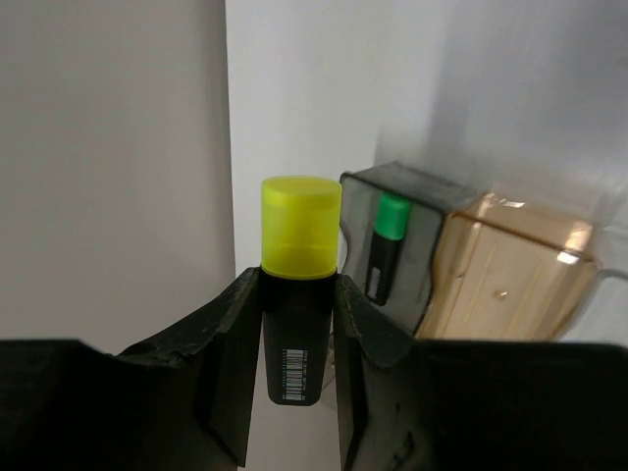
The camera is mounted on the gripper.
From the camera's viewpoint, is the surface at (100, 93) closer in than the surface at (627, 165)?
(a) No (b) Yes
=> (a)
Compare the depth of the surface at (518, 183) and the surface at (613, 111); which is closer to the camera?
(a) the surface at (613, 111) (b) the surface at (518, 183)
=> (a)
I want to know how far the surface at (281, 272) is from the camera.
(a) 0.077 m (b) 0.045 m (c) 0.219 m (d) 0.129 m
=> (d)
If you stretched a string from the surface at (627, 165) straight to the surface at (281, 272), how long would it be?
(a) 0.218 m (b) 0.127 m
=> (a)
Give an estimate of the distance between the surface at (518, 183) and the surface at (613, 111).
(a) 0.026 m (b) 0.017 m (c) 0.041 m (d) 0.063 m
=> (d)
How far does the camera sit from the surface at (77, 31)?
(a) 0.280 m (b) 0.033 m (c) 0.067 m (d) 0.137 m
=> (a)
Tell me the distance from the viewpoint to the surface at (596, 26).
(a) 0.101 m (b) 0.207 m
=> (b)
